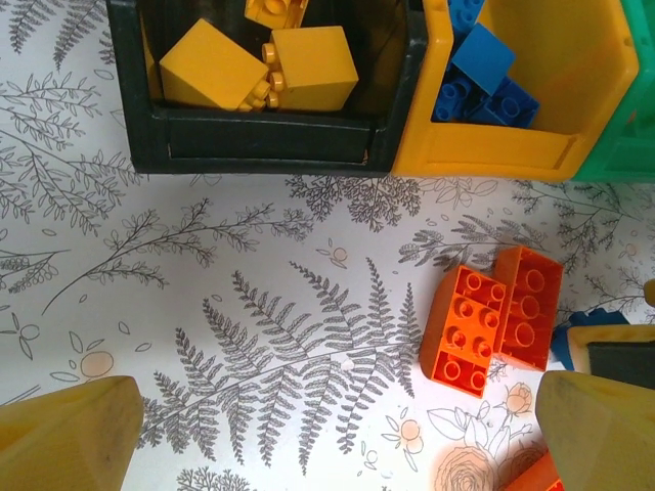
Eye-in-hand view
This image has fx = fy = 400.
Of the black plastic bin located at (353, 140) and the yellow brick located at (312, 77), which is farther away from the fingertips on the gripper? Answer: the yellow brick
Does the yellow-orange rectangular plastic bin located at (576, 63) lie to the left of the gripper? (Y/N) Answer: N
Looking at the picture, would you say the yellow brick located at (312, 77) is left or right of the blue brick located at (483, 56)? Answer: left
